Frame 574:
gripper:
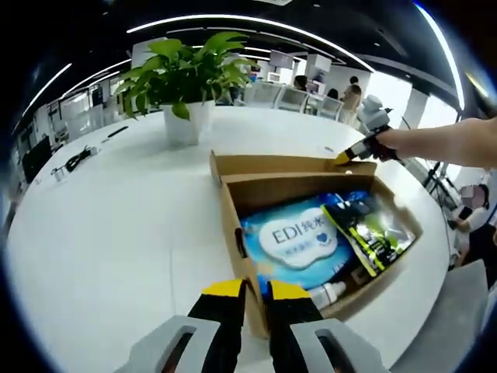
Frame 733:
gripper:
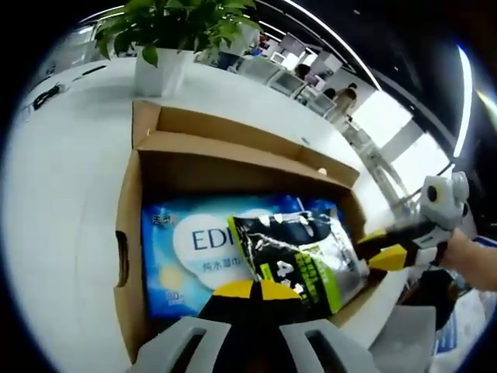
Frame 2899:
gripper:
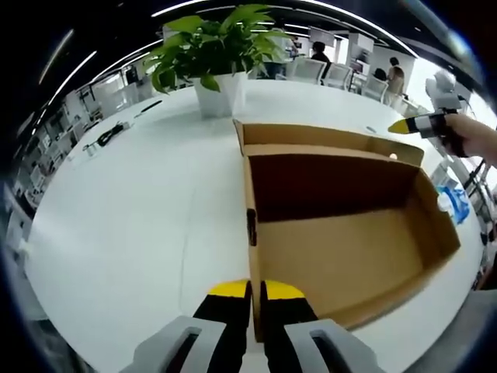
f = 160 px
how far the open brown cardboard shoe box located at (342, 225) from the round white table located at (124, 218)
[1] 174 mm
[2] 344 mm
2

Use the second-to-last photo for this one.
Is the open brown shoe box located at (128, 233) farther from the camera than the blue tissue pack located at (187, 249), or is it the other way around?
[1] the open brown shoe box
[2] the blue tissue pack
2

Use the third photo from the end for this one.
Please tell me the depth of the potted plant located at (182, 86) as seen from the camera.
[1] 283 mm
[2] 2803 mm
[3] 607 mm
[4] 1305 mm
1

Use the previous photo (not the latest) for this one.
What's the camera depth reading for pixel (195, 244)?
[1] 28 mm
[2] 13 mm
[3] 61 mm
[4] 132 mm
4

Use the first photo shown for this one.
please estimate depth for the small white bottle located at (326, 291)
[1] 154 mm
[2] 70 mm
1

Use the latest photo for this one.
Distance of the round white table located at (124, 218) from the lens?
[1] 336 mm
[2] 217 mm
2

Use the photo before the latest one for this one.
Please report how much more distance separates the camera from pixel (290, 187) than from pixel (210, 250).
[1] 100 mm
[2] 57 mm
2

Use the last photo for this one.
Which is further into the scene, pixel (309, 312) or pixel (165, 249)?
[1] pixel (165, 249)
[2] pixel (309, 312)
1

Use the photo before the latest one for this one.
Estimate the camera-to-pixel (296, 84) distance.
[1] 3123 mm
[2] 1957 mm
2

